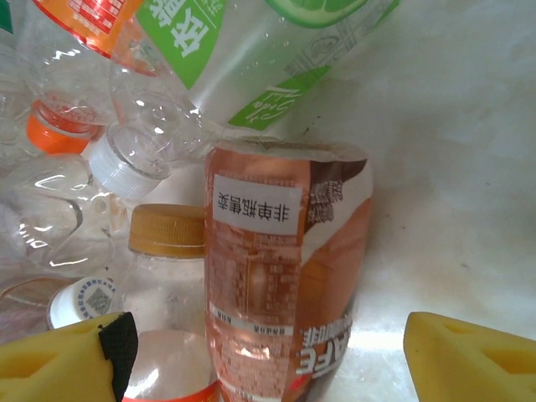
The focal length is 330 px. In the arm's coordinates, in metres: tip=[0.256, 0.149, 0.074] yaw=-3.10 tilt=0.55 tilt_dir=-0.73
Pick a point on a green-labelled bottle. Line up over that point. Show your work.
Green-labelled bottle: pixel (251, 50)
Where the gripper would land: (279, 319)
Error right in the picture ≈ -0.011 m
Error up in the picture ≈ 0.083 m
Picture right, in the arm's axes = (cos(yaw), sin(yaw)) = (cos(-3.10), sin(-3.10)) = (-0.999, -0.042)
Picture up, in the arm's axes = (-sin(yaw), cos(yaw)) = (0.042, -0.999)
Move = error right * picture right + error up * picture up = -0.011 * (-0.999, -0.042) + 0.083 * (0.042, -0.999) = (0.014, -0.082) m
Goal = tip + move = (0.256, 0.149) + (0.014, -0.082) = (0.270, 0.067) m
Length of the move = sqrt(0.014^2 + (-0.082)^2) = 0.083 m
Lined up before moving (within 0.02 m)? 0.083 >= 0.02, so no
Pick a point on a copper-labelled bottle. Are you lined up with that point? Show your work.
Copper-labelled bottle: pixel (285, 285)
Where the gripper would land: (279, 319)
Error right in the picture ≈ 0.002 m
Error up in the picture ≈ 0.011 m
Picture right, in the arm's axes = (cos(yaw), sin(yaw)) = (cos(-3.10), sin(-3.10)) = (-0.999, -0.042)
Picture up, in the arm's axes = (-sin(yaw), cos(yaw)) = (0.042, -0.999)
Move = error right * picture right + error up * picture up = 0.002 * (-0.999, -0.042) + 0.011 * (0.042, -0.999) = (-0.002, -0.011) m
Goal = tip + move = (0.256, 0.149) + (-0.002, -0.011) = (0.254, 0.138) m
Length of the move = sqrt((-0.002)^2 + (-0.011)^2) = 0.011 m
Lined up (within 0.02 m)? 0.011 < 0.02, so yes
